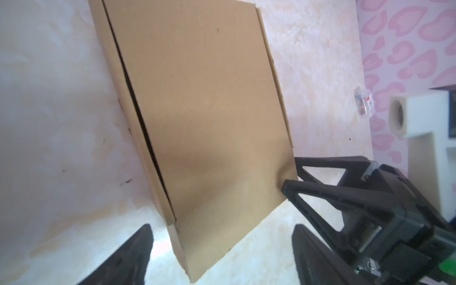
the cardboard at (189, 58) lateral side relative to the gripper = Left.
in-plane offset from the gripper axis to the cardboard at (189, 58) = Left 24 mm, up 86 mm.
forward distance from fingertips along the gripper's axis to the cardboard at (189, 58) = 75 mm.
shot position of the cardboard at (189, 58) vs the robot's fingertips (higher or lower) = Higher.
